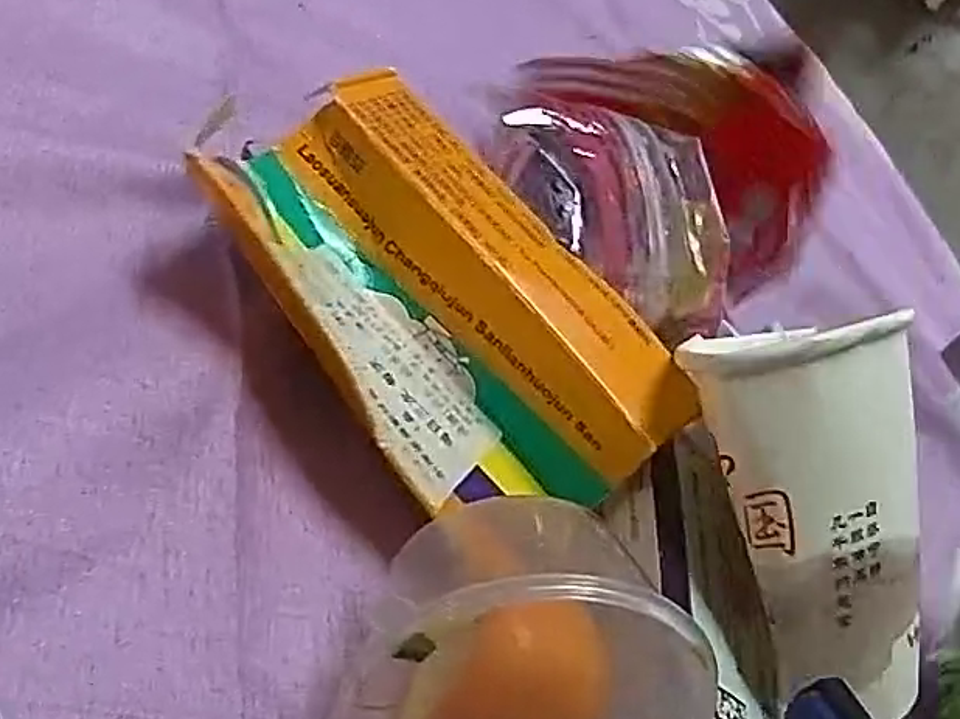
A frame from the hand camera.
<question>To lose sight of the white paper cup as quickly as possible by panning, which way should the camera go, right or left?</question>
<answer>left</answer>
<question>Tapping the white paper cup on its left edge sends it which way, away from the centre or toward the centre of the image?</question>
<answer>away from the centre</answer>
